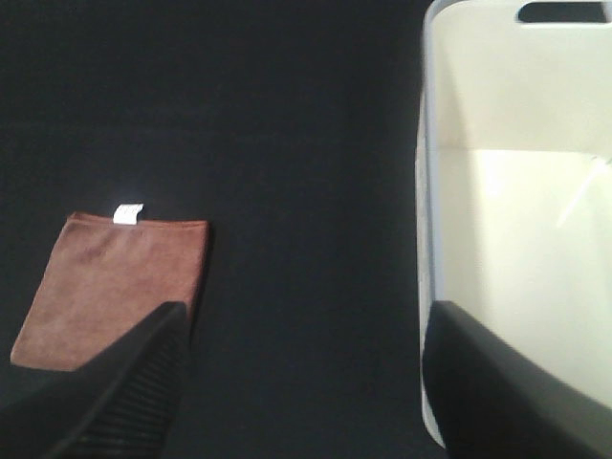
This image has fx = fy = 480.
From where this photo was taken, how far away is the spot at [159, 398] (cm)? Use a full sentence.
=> Measured from the camera, the spot at [159, 398] is 9.8 centimeters away.
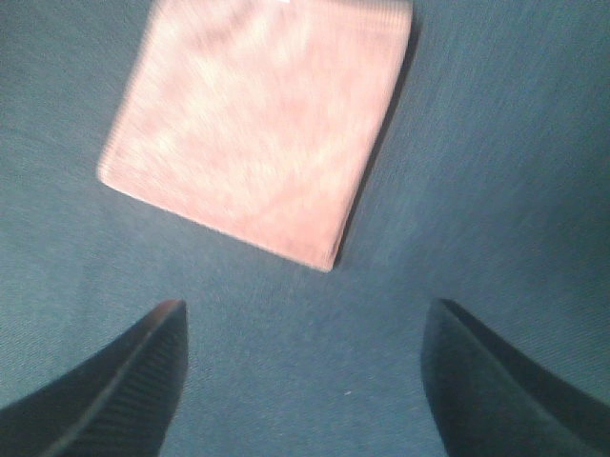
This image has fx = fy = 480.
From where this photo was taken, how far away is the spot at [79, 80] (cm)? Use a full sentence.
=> Measured from the camera, the spot at [79, 80] is 35.1 centimeters away.
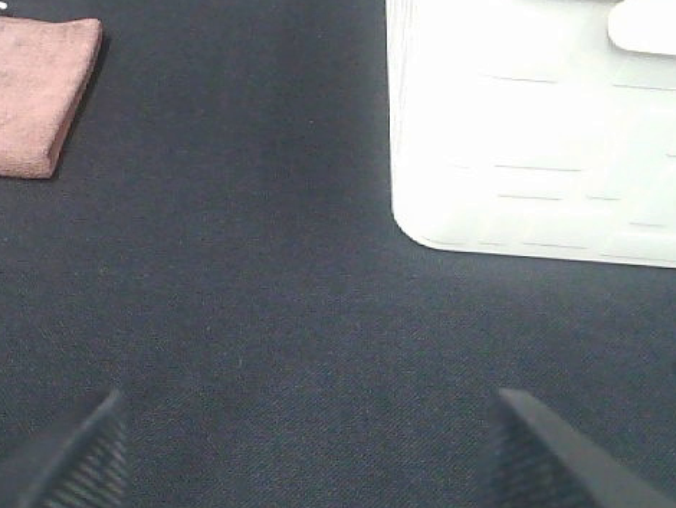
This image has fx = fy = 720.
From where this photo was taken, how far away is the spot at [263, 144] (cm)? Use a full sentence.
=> Measured from the camera, the spot at [263, 144] is 51.6 centimeters away.
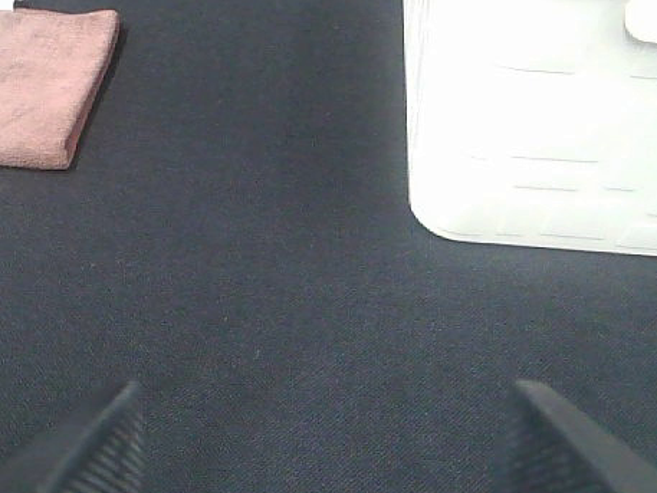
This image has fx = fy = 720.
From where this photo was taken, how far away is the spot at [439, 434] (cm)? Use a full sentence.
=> Measured from the camera, the spot at [439, 434] is 37.9 centimeters away.
